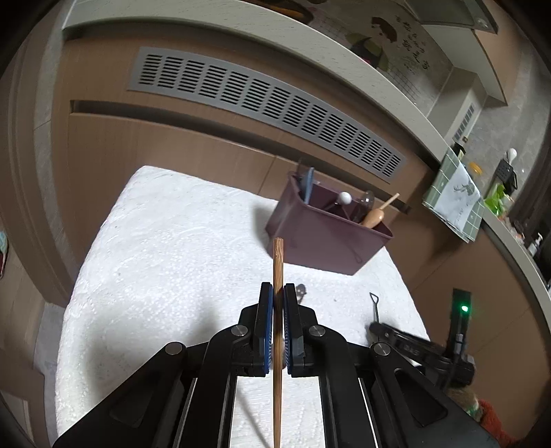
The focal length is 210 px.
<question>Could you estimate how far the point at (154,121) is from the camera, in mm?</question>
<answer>286 millimeters</answer>
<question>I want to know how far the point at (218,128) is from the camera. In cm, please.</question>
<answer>32.3 centimeters</answer>
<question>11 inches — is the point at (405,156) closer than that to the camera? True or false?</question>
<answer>false</answer>
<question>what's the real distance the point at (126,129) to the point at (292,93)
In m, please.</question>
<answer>0.296 meters</answer>
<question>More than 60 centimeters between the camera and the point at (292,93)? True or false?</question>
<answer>false</answer>
